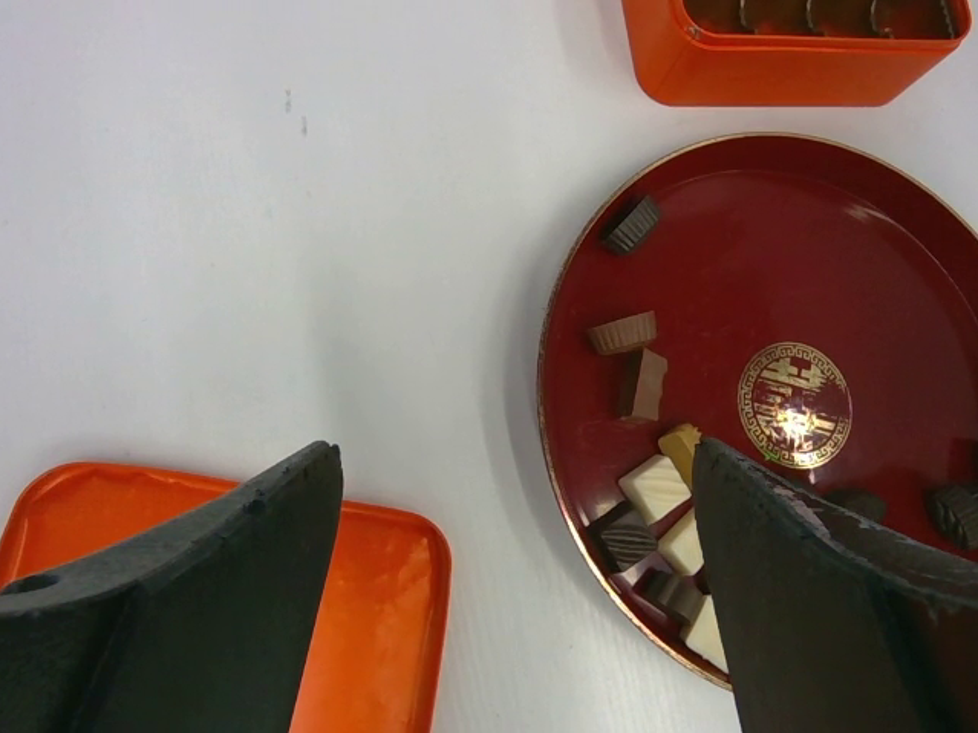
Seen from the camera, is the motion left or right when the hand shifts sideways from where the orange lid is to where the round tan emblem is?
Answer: Right.
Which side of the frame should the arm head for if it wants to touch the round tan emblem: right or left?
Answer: Right.
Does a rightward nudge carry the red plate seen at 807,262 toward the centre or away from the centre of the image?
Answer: Away from the centre.
